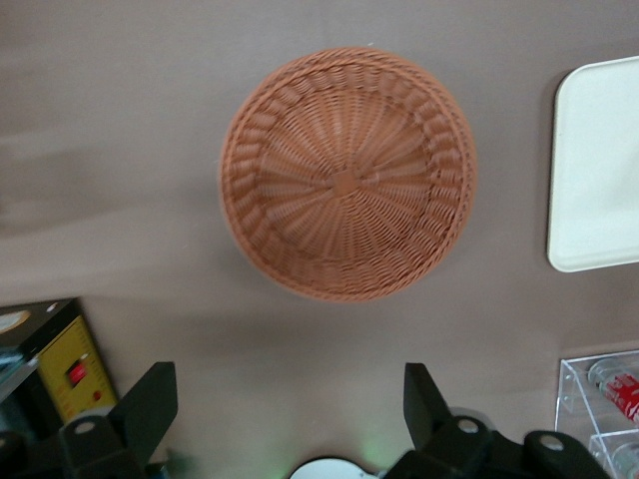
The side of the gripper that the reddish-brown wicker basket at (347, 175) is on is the right.
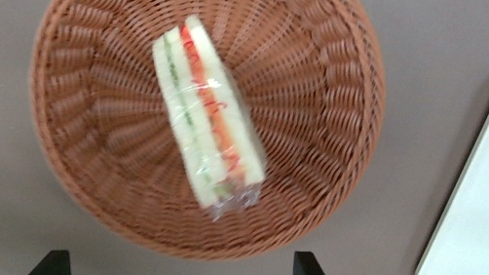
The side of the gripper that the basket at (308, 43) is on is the right.
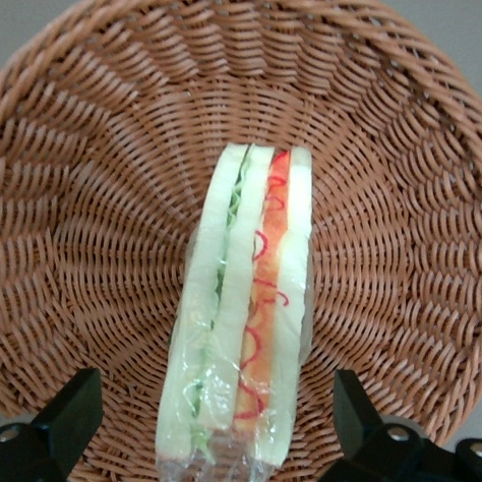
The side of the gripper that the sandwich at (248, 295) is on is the right.
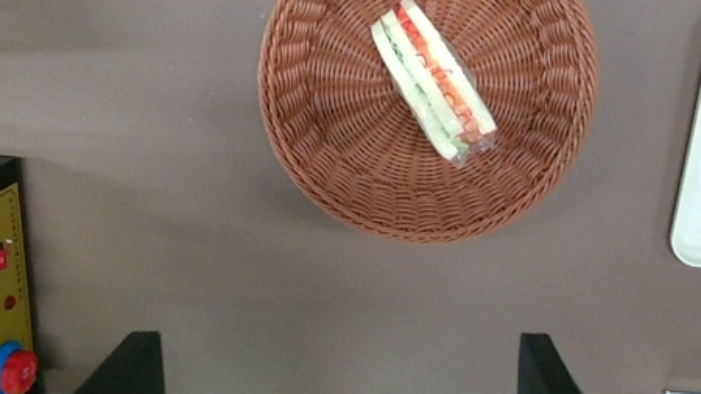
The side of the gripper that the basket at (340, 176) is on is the left.
